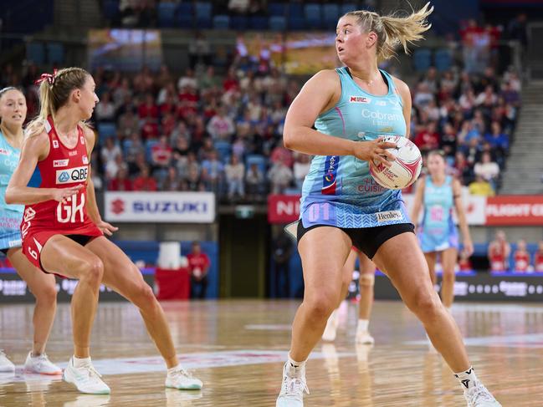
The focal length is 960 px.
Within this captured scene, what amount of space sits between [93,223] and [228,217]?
18521mm

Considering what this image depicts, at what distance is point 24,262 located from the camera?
7.47 m

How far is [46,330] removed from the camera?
7430 mm

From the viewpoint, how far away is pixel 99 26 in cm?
2744

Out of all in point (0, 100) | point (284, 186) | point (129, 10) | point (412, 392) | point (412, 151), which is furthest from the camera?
point (129, 10)

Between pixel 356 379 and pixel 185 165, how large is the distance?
15.8 meters

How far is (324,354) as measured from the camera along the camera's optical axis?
349 inches

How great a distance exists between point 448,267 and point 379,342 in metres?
1.33

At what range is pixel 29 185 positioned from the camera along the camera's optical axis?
6.36m

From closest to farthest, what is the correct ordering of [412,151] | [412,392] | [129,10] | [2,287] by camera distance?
[412,151] → [412,392] → [2,287] → [129,10]

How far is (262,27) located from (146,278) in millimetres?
10235

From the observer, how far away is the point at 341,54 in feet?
17.6

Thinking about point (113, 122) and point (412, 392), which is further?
point (113, 122)

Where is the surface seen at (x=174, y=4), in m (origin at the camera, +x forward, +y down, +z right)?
(27.23, -5.63, -2.74)

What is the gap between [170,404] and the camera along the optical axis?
5742 millimetres

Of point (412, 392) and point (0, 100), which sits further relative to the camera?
point (0, 100)

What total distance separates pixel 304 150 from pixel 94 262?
1769 mm

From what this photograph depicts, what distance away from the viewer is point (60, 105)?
21.2 feet

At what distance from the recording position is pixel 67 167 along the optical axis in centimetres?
638

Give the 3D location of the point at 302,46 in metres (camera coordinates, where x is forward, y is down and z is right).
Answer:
(25.22, -4.12, 0.81)

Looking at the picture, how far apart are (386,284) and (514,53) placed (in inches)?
337

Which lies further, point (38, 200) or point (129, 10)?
point (129, 10)

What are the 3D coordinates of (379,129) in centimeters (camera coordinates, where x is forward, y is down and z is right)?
(532, -41, 60)
